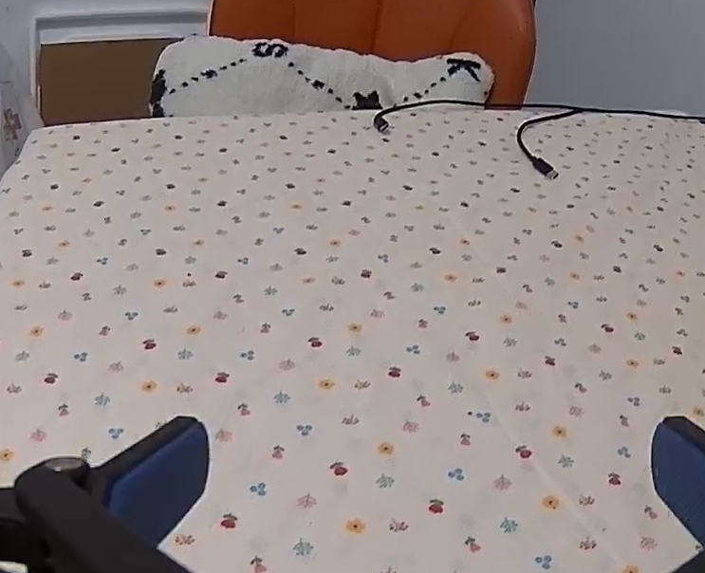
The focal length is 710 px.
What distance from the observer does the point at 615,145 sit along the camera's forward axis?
65.7 cm

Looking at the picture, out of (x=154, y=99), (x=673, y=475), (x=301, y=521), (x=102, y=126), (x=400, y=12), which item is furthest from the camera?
(x=400, y=12)

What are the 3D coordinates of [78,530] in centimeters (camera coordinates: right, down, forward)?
(-3.5, 3.0, 8.0)

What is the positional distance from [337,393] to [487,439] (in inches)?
3.06

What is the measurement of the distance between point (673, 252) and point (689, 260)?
14mm

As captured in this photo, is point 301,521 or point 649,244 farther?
point 649,244

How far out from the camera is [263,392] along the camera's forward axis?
346 millimetres

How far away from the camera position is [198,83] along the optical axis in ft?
3.00

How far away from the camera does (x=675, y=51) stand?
136.4 cm

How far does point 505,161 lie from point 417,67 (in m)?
0.42

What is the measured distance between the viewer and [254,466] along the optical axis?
30.8cm

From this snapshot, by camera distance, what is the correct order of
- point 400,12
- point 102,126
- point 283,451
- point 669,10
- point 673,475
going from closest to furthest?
1. point 673,475
2. point 283,451
3. point 102,126
4. point 400,12
5. point 669,10

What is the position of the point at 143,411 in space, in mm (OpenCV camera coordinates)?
(-101, 60, 327)

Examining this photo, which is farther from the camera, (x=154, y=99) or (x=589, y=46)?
(x=589, y=46)

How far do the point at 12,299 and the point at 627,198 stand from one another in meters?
0.47

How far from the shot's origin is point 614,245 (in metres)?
0.50

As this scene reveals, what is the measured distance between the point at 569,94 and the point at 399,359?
1585mm

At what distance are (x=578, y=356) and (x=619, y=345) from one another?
0.03m

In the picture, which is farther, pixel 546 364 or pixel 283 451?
pixel 546 364

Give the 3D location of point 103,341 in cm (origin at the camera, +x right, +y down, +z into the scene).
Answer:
(-13.4, 3.0, 36.3)

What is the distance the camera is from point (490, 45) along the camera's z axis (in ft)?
3.14

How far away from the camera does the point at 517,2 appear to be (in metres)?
0.93

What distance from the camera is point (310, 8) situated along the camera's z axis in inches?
39.54
